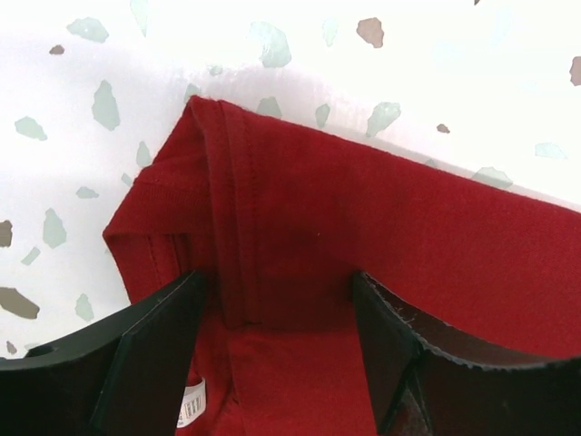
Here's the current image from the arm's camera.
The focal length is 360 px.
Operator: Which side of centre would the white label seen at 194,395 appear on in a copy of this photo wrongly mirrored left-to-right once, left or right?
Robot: right
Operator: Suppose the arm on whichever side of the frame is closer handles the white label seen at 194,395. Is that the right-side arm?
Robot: no
